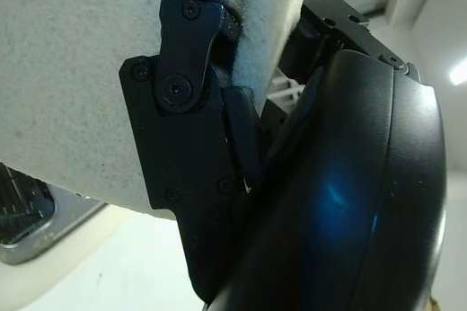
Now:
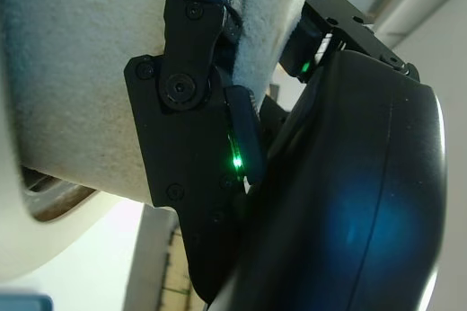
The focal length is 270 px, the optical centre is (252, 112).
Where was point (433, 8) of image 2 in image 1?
out of view
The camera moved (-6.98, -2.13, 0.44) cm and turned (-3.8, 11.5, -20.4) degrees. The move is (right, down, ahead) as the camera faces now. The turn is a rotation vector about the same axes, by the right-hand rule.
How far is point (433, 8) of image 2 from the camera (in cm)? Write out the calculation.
Same point in image 1: out of view, so can't triangulate
Estimated depth ≈ 332.7 cm
